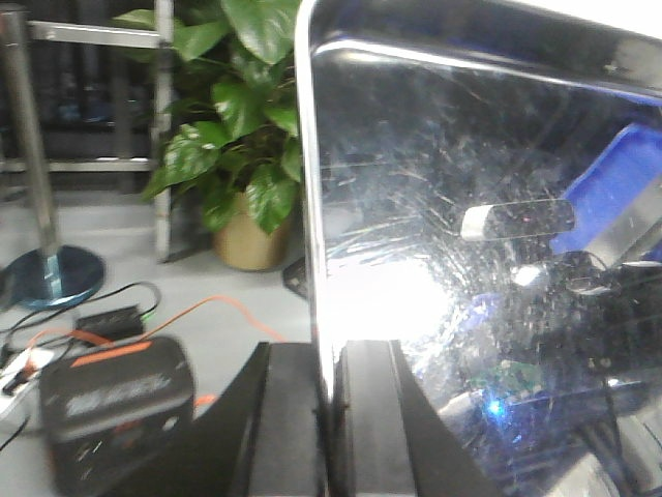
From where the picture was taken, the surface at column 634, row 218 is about 25.7 centimeters away.
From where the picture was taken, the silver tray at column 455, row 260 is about 19.3 centimeters away.
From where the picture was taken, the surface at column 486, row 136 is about 21.9 centimeters away.
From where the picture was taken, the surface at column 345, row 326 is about 16.0 centimeters away.
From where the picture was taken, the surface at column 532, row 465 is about 19.3 centimeters away.
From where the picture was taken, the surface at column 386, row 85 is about 20.2 centimeters away.
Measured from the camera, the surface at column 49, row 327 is 143.8 centimeters away.
